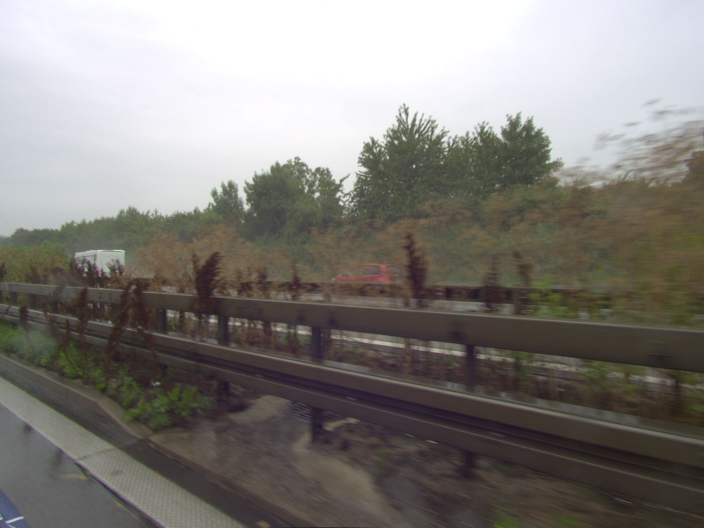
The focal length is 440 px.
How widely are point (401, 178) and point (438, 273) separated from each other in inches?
1249

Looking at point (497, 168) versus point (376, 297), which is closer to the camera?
point (376, 297)

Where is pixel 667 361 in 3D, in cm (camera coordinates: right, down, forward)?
(144, 43, 210)

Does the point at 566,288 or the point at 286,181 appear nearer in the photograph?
the point at 566,288

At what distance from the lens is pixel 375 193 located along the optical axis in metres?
35.3

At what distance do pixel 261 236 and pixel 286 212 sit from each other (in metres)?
4.23

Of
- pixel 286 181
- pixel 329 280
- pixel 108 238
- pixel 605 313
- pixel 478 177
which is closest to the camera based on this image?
pixel 605 313

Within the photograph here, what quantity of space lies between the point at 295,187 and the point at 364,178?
8.14 metres

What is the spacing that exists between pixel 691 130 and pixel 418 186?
32.4 metres

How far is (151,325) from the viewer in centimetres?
1068

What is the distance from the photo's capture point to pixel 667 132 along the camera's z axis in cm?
301

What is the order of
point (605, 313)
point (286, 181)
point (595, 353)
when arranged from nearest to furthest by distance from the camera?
point (595, 353)
point (605, 313)
point (286, 181)

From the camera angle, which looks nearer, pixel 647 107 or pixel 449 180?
pixel 647 107

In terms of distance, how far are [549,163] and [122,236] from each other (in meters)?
67.1

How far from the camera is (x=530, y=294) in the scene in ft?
15.0

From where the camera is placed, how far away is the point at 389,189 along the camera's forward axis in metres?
35.5

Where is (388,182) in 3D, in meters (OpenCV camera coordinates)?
(2.86, -6.25, 34.93)

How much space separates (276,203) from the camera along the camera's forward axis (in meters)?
43.2

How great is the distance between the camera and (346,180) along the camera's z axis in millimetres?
40267

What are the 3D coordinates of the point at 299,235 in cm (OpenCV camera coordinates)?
(-489, -255, 4051)

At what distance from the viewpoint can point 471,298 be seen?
455cm

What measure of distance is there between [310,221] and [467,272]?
1478 inches

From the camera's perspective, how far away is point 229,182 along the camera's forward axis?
170 feet
